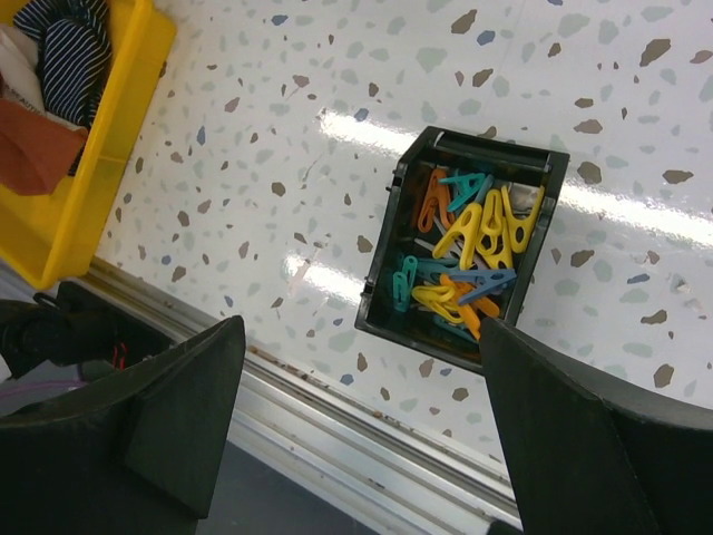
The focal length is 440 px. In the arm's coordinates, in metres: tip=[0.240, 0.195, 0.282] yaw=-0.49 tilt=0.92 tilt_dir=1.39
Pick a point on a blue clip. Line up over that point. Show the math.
Blue clip: pixel (488, 281)
Where the gripper would land: (466, 292)
Error right in the picture: about 0.016 m
Error up in the picture: about 0.008 m
Picture right, in the arm's axes = (cos(yaw), sin(yaw)) = (cos(-0.49), sin(-0.49)) = (0.882, -0.471)
Picture up, in the arm's axes = (-sin(yaw), cos(yaw)) = (0.471, 0.882)
Move = error right * picture right + error up * picture up = 0.016 * (0.882, -0.471) + 0.008 * (0.471, 0.882) = (0.018, 0.000) m
Target = tip + move = (0.240, 0.195) + (0.018, 0.000) = (0.258, 0.195) m
Distance to move = sqrt(0.018^2 + 0.000^2) = 0.018 m
Already lined up (within 0.02 m)? 0.018 < 0.02, so yes
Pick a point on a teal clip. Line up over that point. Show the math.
Teal clip: pixel (404, 278)
Where the gripper would land: (466, 292)
Error right in the picture: about -0.054 m
Error up in the picture: about 0.011 m
Picture right, in the arm's axes = (cos(yaw), sin(yaw)) = (cos(-0.49), sin(-0.49)) = (0.882, -0.471)
Picture up, in the arm's axes = (-sin(yaw), cos(yaw)) = (0.471, 0.882)
Move = error right * picture right + error up * picture up = -0.054 * (0.882, -0.471) + 0.011 * (0.471, 0.882) = (-0.042, 0.035) m
Target = tip + move = (0.240, 0.195) + (-0.042, 0.035) = (0.198, 0.230) m
Distance to move = sqrt((-0.042)^2 + 0.035^2) = 0.055 m
Already lined up (within 0.02 m)? 0.055 >= 0.02, so no
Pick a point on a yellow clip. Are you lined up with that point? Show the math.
Yellow clip: pixel (466, 225)
Where the gripper would land: (466, 292)
Error right in the picture: about -0.002 m
Error up in the picture: about 0.055 m
Picture right, in the arm's axes = (cos(yaw), sin(yaw)) = (cos(-0.49), sin(-0.49)) = (0.882, -0.471)
Picture up, in the arm's axes = (-sin(yaw), cos(yaw)) = (0.471, 0.882)
Move = error right * picture right + error up * picture up = -0.002 * (0.882, -0.471) + 0.055 * (0.471, 0.882) = (0.024, 0.049) m
Target = tip + move = (0.240, 0.195) + (0.024, 0.049) = (0.264, 0.244) m
Distance to move = sqrt(0.024^2 + 0.049^2) = 0.055 m
Lined up (within 0.02 m)? 0.055 >= 0.02, so no
